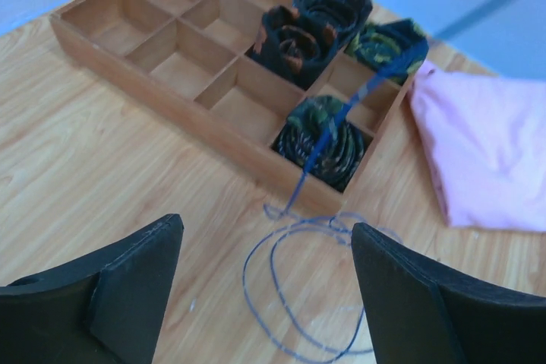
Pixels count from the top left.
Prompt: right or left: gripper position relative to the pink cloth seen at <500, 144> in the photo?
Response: Left.

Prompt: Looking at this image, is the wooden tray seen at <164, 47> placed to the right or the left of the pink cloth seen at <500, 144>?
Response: Left.

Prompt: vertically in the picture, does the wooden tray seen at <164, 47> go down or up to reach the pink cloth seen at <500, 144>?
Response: Down.

